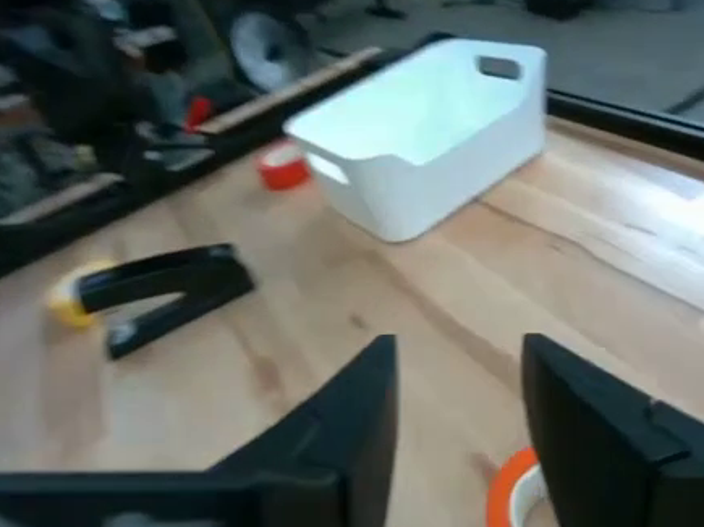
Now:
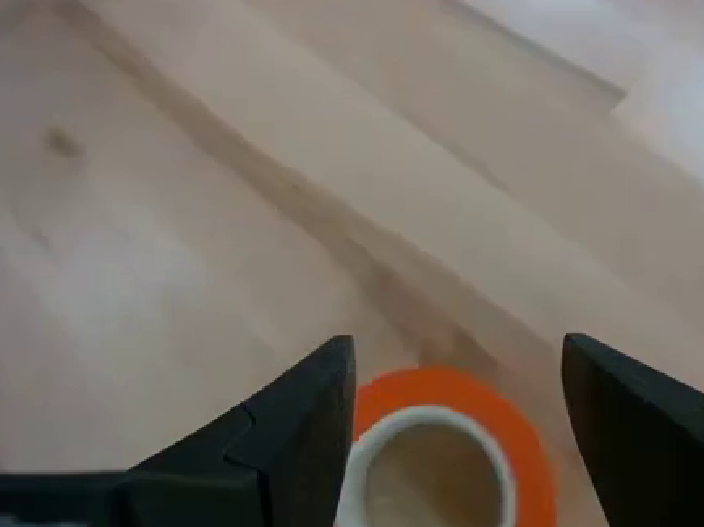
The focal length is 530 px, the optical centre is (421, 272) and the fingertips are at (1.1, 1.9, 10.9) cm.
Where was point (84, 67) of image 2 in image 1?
[375, 284]
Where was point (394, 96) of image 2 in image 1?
[556, 307]
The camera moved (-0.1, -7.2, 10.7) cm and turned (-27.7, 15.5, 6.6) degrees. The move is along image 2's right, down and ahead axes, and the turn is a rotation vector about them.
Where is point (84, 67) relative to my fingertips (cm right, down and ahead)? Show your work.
Same point in image 1: (375, 284)
Lens distortion: small
With the camera's turn undone = (375, 284) rotated by (27.7, -15.5, -6.6) degrees = (191, 15)
Disparity in x = 191 - 84 = 107 px
Pixels from centre = 191 - 421 = -230 px
Depth = (focal length × move right - pixels from centre × move ahead) / disparity = (530 × (-0.1) - (-230) × 10.7) / 107 = (-53 - (-2461)) / 107 = 2408 / 107 = 22.5 cm
Right of the camera ≈ -14.5 cm
Down from the camera ≈ -8.9 cm
From the fingertips = (right, down, depth) - fingertips = (-14.5, -8.9, 22.5) - (1.1, 1.9, 10.9) = (-15.6, -10.8, 11.6) cm
If I closed now, would that point be between the fingertips? no
